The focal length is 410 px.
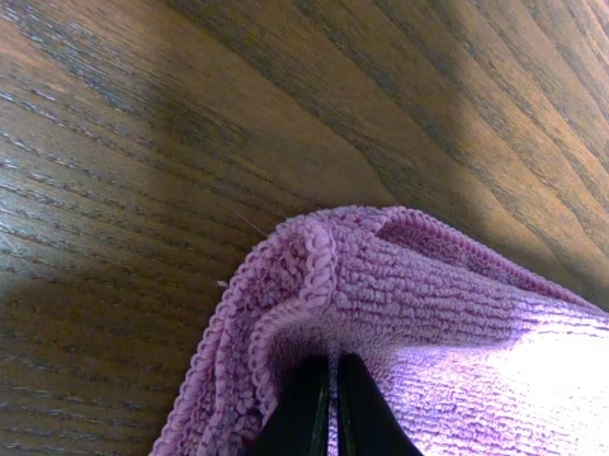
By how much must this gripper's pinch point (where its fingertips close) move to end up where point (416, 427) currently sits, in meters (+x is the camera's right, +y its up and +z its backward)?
(0.026, -0.021, -0.015)

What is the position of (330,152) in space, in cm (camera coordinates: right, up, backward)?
(0.6, 1.7, -9.1)

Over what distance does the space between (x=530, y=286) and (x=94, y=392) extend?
4.75 inches

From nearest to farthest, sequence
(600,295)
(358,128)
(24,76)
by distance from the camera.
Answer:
(24,76) → (358,128) → (600,295)

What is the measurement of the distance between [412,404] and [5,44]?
4.47 inches

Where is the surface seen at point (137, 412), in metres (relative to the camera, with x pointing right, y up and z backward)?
(-0.033, -0.037, -0.083)

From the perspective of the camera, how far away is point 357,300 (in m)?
0.082

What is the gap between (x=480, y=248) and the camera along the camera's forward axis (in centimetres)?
11.0

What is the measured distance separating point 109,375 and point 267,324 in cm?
3.1

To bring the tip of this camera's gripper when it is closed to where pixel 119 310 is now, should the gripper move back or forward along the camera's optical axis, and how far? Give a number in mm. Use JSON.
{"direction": "back", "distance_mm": 17}

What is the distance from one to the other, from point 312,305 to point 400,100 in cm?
5.3

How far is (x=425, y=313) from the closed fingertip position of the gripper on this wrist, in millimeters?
27

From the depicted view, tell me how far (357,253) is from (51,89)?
0.195 feet

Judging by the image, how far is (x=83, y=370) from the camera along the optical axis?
0.254 feet

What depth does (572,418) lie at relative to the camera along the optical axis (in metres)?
0.145

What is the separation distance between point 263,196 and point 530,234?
9.0 cm

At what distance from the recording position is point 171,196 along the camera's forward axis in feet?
0.258

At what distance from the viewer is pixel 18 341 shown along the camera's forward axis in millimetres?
72

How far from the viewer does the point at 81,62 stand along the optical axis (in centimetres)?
6.9

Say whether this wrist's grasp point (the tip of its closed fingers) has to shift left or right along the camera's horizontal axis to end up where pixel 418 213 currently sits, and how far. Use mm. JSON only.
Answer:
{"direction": "right", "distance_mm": 23}

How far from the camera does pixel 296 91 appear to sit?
85 millimetres

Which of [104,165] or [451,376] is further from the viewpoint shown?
[451,376]

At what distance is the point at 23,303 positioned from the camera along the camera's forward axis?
0.072 m

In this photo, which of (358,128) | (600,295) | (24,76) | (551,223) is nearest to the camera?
(24,76)

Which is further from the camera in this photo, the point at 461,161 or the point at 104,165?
the point at 461,161

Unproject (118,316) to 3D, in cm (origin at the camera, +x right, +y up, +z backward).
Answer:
(-3.4, -1.6, -7.8)

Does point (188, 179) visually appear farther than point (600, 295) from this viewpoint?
No
